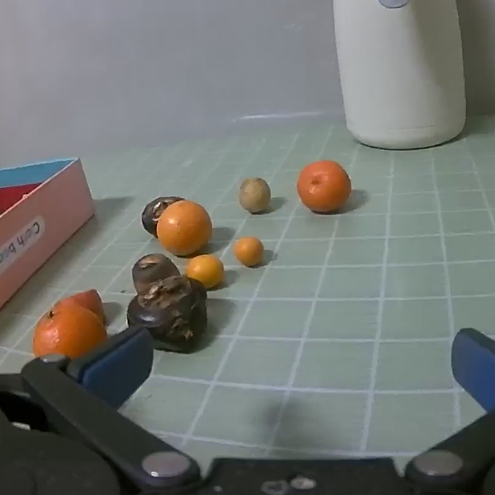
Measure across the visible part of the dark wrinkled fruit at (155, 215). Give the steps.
Actual size ≈ 3.1 cm
Edges: (145, 229), (169, 197)
Size in the image = √((169 - 145)² + (229 - 197)²) = 40 px
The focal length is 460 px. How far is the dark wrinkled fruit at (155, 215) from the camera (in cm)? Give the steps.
Depth = focal length · actual size / size in the image = 460 · 3.1 / 40 = 35.6 cm
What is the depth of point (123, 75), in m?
0.599
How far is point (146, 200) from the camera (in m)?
0.416
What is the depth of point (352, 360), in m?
0.201
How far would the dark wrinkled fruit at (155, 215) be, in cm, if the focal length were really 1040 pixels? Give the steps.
Depth = focal length · actual size / size in the image = 1040 · 3.1 / 40 = 80.6 cm
